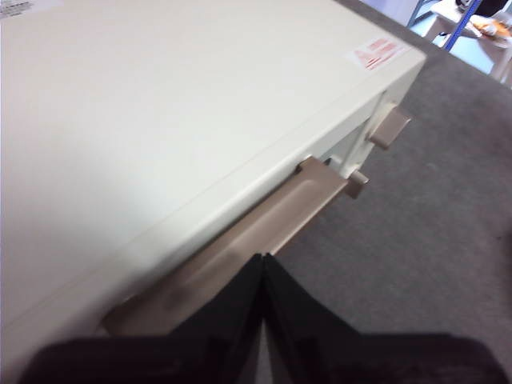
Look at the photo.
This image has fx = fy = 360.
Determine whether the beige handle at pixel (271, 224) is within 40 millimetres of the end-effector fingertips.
No
